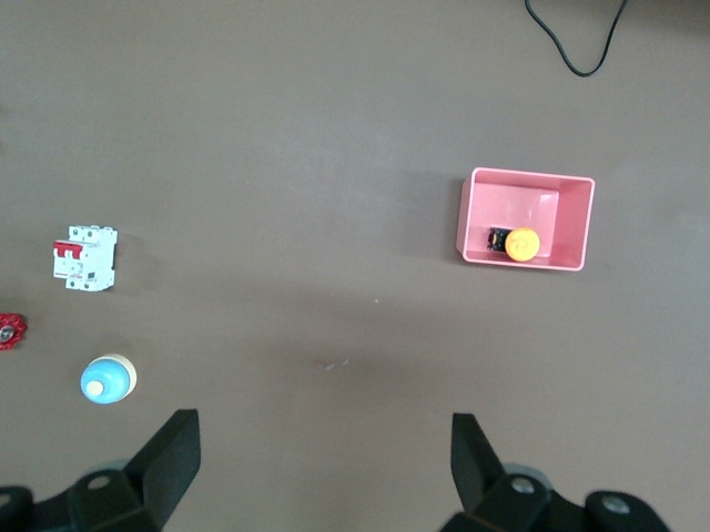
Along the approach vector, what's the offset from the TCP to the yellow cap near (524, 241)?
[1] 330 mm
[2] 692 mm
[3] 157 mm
1
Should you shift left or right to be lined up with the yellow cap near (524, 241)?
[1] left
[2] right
2
